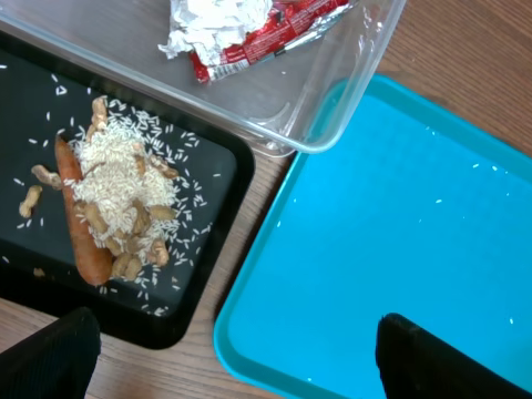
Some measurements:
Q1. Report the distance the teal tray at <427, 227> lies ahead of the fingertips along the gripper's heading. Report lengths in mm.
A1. The teal tray at <427, 227> lies ahead of the gripper tips, along the gripper axis, by 231 mm.

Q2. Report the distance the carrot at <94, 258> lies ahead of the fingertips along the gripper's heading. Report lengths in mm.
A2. The carrot at <94, 258> lies ahead of the gripper tips, along the gripper axis, by 171 mm.

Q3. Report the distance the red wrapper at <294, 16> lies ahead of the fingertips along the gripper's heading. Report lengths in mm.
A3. The red wrapper at <294, 16> lies ahead of the gripper tips, along the gripper axis, by 249 mm.

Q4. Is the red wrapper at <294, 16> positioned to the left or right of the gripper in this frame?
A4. To line up with the red wrapper at <294, 16>, the gripper must shift right.

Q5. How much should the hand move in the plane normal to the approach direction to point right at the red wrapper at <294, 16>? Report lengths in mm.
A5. To center the red wrapper at <294, 16> on the tool axis, the gripper moves 44 mm right and 79 mm up.

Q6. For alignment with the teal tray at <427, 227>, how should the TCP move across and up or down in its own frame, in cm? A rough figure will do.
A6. Aligning the claw with the teal tray at <427, 227> in gripper coordinates takes 18 cm right and 10 cm down.

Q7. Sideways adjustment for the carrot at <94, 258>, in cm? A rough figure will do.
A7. The lateral move that lines the hand up with the carrot at <94, 258> is 12 cm left.

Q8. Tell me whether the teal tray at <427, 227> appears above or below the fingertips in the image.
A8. The teal tray at <427, 227> appears above the fingertips in the image.

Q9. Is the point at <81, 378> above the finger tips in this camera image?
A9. No.

